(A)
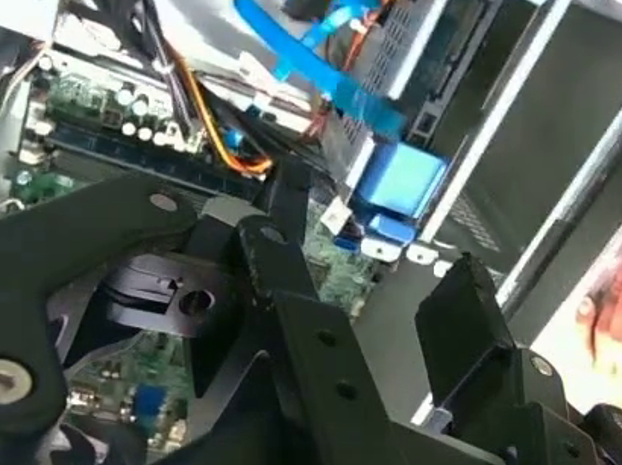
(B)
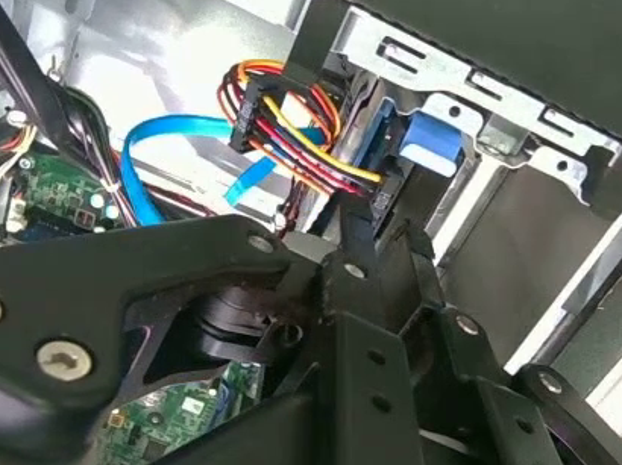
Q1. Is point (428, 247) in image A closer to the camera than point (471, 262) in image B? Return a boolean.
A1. true

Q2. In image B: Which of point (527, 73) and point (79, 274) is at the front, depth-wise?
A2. point (79, 274)

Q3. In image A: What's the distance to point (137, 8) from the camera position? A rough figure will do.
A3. approximately 27 centimeters

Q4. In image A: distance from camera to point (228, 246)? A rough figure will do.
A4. approximately 11 centimeters

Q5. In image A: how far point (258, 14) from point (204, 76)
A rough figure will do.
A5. approximately 12 centimeters

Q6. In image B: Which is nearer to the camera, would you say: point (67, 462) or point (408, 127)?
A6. point (67, 462)

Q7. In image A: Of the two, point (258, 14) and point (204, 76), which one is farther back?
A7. point (204, 76)

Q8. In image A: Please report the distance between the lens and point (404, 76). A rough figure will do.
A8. approximately 23 centimeters

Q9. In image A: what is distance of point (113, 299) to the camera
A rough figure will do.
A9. approximately 10 centimeters

